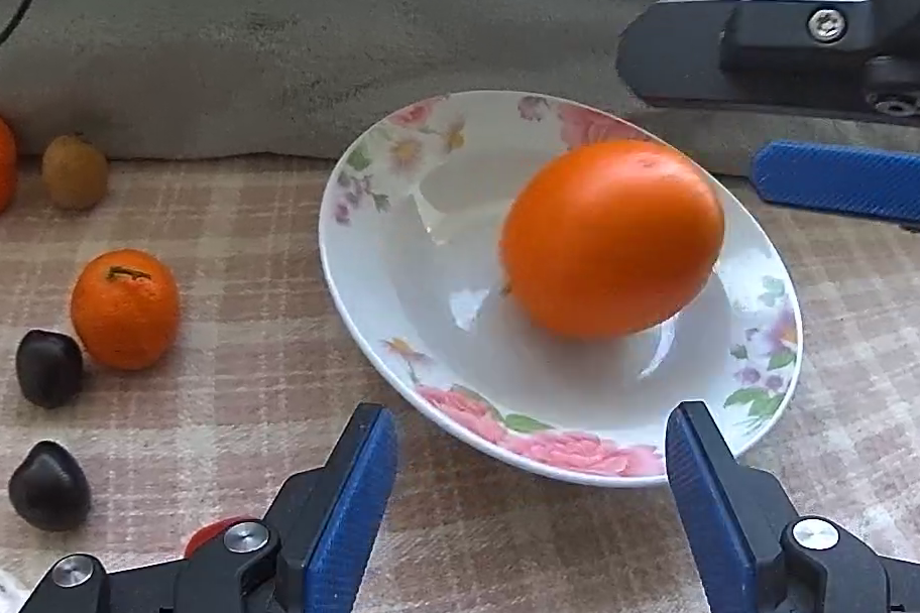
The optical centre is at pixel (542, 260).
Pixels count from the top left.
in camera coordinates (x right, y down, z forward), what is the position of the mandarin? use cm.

(-11.7, 1.5, 15.0)

